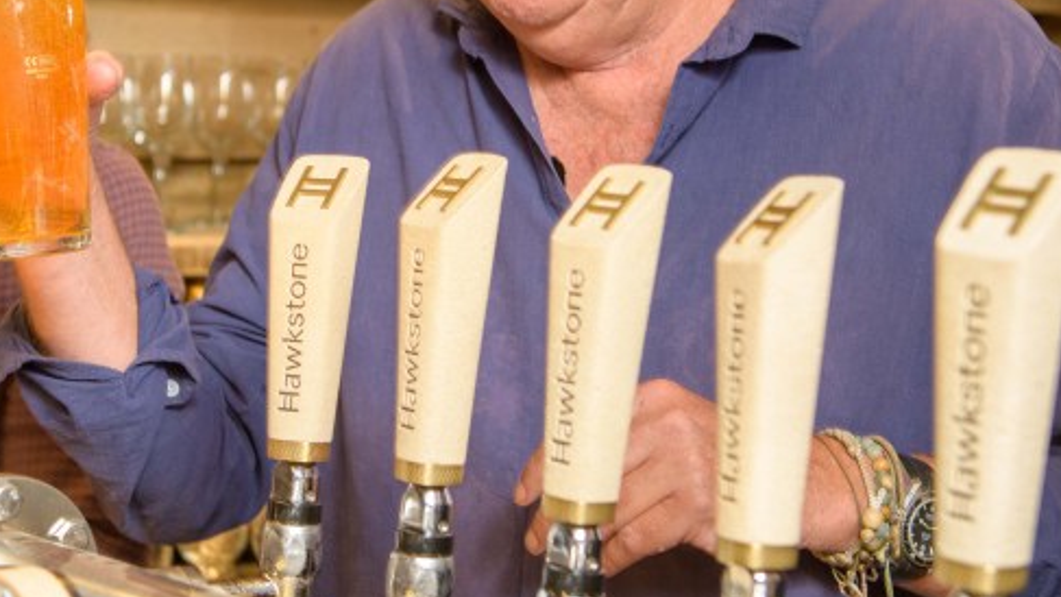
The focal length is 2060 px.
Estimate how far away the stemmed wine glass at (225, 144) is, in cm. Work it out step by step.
Edge pixels: (221, 59), (221, 225)
Physical size ≈ 23.0 cm
Size in pixels = 225 − 59 = 166 px
Depth = focal length × physical size ÷ size in pixels = 2060 × 23.0 ÷ 166 = 285.4 cm
